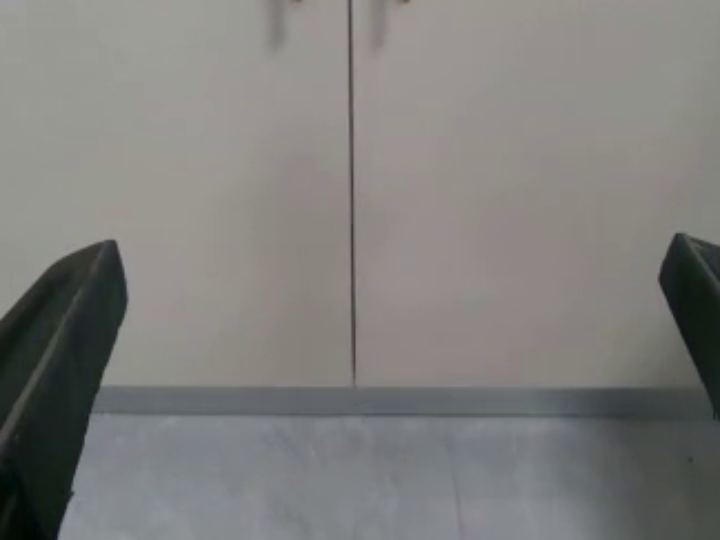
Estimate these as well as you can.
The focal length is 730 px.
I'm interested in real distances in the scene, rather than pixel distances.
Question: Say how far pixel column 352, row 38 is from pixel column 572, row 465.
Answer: I get 60.7 centimeters.

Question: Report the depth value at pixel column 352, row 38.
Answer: 60.2 centimeters from the camera.

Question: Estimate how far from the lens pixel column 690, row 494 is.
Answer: About 88.3 centimeters from the camera.

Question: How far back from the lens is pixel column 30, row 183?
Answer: 68.2 centimeters or so.

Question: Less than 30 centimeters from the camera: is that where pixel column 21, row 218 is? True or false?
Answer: False

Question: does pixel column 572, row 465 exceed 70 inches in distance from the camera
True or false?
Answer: False

